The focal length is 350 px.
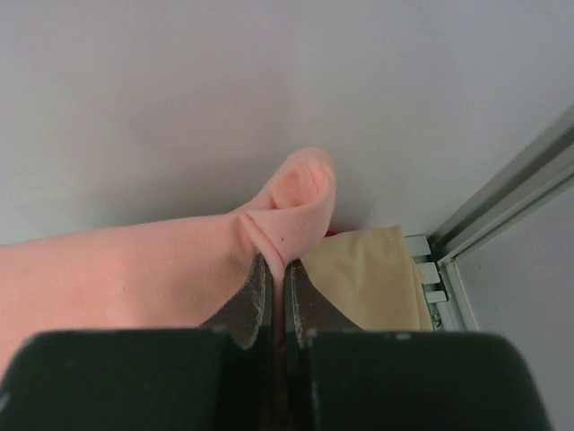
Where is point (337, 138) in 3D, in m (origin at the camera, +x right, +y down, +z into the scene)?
(0.030, -0.044, 0.201)

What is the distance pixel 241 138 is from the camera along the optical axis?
188 millimetres

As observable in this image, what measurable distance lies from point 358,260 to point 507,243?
0.539 ft

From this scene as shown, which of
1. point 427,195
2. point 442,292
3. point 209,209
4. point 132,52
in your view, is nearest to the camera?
point 132,52

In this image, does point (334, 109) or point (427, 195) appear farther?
point (427, 195)

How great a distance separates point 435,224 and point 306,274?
0.270 meters

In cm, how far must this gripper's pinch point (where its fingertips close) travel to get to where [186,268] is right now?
4.3

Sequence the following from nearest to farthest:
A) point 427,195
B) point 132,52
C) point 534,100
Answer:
point 132,52 → point 534,100 → point 427,195

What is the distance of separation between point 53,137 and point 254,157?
0.101m

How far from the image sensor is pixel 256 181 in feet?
0.753

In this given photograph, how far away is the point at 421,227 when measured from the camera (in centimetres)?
35.3

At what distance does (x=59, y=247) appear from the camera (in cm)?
16.3

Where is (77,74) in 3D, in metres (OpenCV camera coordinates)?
(-0.082, -0.056, 0.138)

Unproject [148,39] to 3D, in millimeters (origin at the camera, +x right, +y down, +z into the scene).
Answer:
(-51, -66, 129)

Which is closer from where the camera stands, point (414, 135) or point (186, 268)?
point (186, 268)

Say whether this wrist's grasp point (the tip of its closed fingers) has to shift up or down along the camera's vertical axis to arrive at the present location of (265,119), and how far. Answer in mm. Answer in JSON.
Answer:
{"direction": "up", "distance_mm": 70}

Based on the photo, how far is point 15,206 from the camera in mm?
214

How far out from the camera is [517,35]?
0.152 m

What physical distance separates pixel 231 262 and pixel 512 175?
227mm

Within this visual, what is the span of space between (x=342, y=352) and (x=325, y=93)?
15.3 centimetres

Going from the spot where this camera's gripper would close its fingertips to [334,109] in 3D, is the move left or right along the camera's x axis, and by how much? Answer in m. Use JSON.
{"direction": "right", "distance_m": 0.027}

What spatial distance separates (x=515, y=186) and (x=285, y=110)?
0.655ft

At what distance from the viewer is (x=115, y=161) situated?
189 millimetres

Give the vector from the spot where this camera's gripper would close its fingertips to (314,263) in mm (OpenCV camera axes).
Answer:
(19, 8, 64)

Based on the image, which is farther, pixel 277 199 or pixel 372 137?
pixel 372 137

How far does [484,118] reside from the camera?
203 millimetres

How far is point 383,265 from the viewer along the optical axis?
217 millimetres
